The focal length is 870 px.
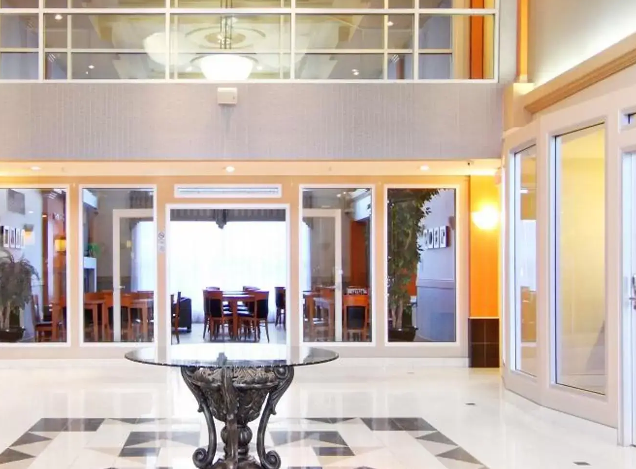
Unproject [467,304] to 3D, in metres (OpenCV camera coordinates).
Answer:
(1.88, 0.86, 11.31)

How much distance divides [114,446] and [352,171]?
5.39 m

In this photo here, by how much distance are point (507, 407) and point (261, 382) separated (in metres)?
4.06

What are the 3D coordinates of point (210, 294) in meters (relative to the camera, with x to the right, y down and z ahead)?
(-1.42, 0.78, 11.47)

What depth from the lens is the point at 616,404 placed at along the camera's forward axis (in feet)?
22.7

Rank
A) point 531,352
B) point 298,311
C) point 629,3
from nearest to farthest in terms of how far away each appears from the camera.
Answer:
point 629,3
point 531,352
point 298,311

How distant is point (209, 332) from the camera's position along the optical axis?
11.6 m

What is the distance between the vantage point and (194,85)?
962cm

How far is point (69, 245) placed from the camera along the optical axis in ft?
36.4

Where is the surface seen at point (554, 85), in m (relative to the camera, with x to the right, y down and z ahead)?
(2.33, -1.49, 8.67)

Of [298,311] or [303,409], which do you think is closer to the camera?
[303,409]

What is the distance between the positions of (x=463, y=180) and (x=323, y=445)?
5.61 metres

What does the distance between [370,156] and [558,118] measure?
2.52m

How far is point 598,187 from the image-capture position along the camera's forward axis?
7.56 meters

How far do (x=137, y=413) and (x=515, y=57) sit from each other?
5704 millimetres

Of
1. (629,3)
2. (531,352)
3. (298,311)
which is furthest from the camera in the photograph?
(298,311)

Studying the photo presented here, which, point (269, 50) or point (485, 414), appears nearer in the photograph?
point (485, 414)

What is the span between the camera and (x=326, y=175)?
36.9 ft

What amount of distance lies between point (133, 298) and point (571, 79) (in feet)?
19.8

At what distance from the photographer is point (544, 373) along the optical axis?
818cm

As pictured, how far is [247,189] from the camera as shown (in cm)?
1125

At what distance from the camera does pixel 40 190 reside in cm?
1108
